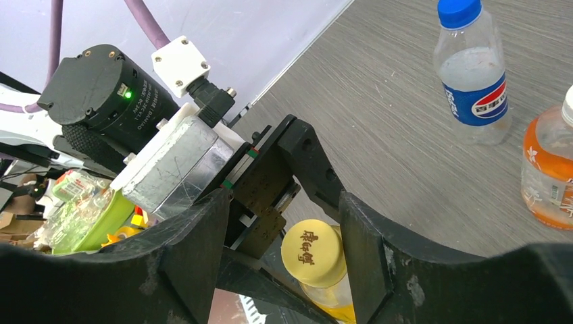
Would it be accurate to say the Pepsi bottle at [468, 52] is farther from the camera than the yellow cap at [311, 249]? yes
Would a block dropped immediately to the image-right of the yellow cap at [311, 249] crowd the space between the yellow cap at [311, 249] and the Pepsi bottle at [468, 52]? yes
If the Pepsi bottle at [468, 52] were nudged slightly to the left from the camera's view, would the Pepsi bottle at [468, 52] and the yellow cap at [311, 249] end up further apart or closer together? closer together
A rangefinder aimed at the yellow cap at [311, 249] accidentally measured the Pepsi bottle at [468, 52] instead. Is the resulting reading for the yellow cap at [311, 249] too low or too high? too high
